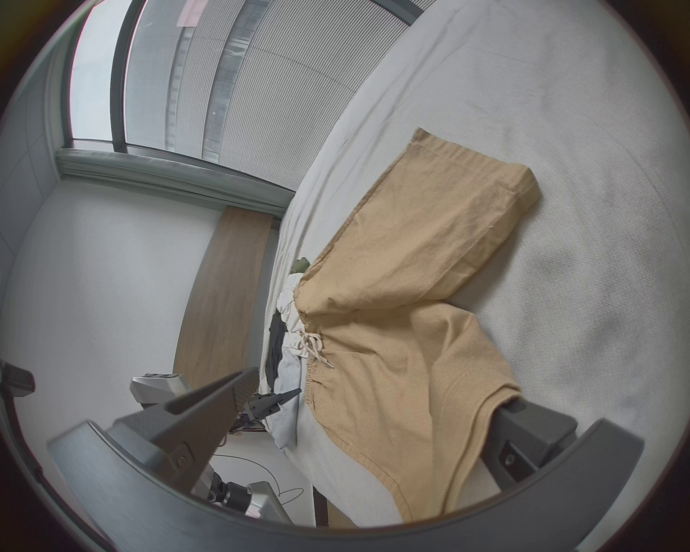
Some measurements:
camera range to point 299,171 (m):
1.217
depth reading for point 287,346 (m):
0.509
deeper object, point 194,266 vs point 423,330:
point 194,266
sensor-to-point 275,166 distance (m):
1.178
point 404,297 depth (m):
0.171
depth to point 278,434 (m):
0.419
